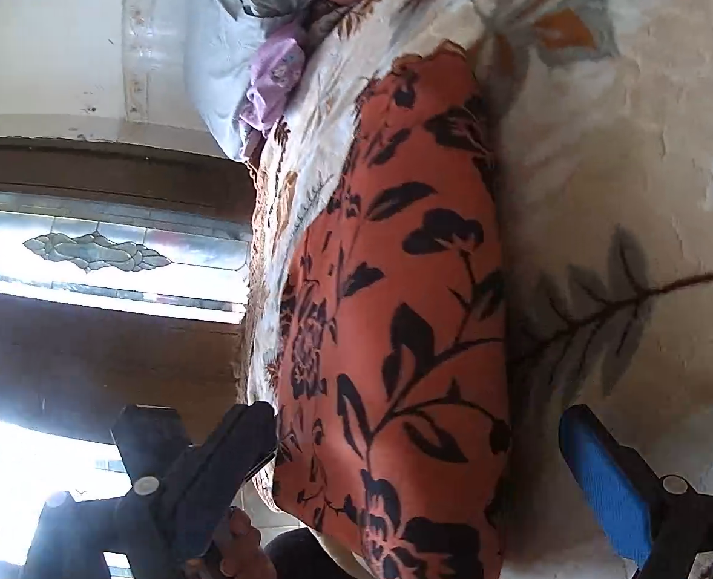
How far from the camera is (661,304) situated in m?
0.090

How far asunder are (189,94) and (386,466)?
1.158 m

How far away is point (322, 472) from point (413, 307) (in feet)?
0.428

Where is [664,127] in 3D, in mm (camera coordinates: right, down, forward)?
(107, -60, 89)

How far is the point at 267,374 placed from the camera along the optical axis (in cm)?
56.5

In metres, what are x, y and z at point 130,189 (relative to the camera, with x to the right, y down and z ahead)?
(-0.804, -0.347, 1.103)

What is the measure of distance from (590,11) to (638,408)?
182mm

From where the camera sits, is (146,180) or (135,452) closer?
(135,452)

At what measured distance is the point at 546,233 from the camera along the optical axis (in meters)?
0.141

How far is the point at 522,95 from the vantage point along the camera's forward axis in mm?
160

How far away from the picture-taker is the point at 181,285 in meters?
1.139

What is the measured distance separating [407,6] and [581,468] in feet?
1.428

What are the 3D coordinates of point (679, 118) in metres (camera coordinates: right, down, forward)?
(0.110, -0.063, 0.083)

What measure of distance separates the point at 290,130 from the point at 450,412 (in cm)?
68.0

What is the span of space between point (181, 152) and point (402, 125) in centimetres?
129.2

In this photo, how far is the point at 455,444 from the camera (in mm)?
113

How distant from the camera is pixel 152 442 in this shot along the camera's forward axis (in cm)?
25.7

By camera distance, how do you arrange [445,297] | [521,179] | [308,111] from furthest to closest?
[308,111] > [521,179] > [445,297]

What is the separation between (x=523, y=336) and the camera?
145mm

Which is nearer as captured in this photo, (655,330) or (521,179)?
(655,330)

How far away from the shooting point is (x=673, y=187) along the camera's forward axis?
0.285ft

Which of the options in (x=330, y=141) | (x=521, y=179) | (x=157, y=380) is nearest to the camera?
(x=521, y=179)
